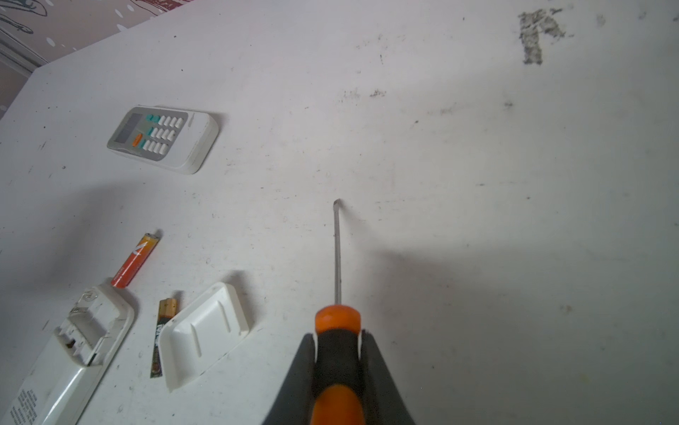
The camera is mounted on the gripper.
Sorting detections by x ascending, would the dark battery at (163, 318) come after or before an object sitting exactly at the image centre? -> before
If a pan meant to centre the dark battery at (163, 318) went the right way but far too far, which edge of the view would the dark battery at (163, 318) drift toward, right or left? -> right
